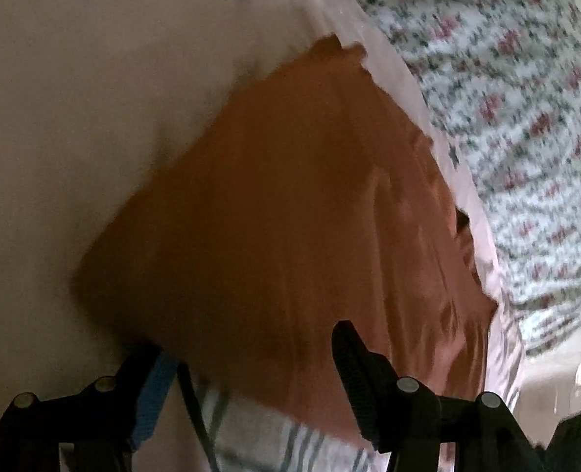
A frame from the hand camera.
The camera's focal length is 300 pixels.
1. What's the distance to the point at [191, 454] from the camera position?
The camera is 0.096 m from the point at [191, 454].
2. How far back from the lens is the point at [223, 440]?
Looks like 0.110 m.
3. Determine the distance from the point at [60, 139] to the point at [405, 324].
About 0.239 m apart.
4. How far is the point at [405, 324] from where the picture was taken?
The point at [405, 324] sits about 0.212 m away.
